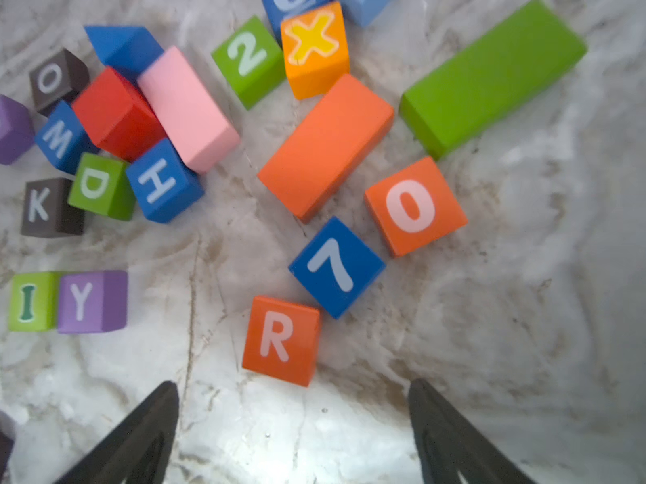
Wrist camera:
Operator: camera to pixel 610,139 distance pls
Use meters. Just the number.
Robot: 0.120
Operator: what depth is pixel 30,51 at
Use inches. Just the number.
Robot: 6.8
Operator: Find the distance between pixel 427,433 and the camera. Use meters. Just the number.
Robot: 0.087
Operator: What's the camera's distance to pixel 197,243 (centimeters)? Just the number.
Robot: 13.7
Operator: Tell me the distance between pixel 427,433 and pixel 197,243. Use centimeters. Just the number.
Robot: 12.3
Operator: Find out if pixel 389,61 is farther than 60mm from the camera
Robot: Yep
